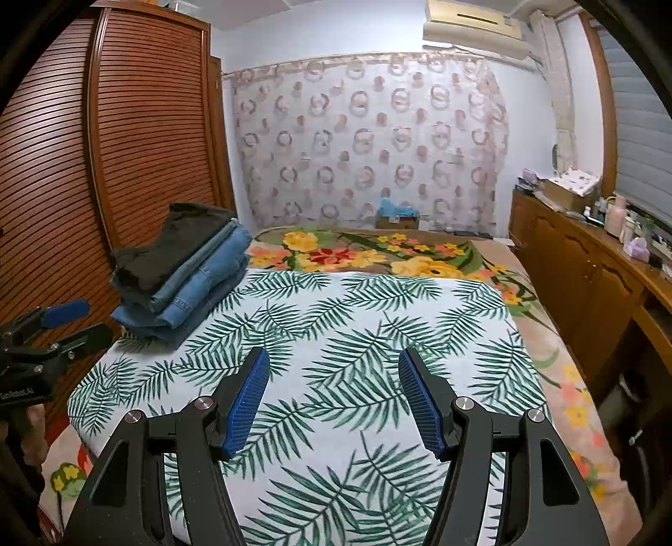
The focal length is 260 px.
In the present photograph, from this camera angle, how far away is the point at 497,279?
0.937m

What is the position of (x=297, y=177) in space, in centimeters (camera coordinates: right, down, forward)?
(-29.4, -92.3, 200.6)

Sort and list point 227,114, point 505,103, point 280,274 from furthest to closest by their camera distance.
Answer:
point 227,114 → point 505,103 → point 280,274

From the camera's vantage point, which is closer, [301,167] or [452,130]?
[452,130]

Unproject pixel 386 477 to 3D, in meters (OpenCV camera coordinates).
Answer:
(0.049, 0.171, 0.195)

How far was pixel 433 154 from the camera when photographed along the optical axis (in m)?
1.675

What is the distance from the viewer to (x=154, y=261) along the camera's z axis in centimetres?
35.8

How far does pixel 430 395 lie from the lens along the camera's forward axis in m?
0.083

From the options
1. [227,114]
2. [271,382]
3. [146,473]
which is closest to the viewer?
[146,473]

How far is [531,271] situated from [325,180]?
168.6 centimetres

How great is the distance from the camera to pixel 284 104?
5.550 feet

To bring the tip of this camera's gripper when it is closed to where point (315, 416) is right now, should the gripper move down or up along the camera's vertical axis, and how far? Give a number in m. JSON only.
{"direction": "down", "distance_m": 0.099}

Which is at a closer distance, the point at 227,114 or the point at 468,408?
the point at 468,408

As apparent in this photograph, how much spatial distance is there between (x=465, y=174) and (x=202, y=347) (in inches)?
78.93

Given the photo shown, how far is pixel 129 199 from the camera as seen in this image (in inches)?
27.47

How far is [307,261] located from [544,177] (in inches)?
68.27

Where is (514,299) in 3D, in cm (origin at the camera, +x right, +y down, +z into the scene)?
(66.4, 3.3, 80.8)

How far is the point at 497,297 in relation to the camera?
0.419m

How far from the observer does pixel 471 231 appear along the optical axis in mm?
1853

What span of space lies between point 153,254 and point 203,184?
0.923 meters

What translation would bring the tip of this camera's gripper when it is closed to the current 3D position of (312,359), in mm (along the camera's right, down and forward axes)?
(-28, 53, 207)

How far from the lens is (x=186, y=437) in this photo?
6.0 cm

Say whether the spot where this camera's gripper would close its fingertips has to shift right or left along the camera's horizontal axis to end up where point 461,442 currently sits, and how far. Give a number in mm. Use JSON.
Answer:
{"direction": "right", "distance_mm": 36}

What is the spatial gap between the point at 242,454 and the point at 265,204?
2.236 metres

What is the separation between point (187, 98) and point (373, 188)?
1.470 meters

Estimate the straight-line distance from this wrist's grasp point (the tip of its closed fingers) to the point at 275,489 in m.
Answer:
0.167

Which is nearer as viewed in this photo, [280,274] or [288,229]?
[280,274]
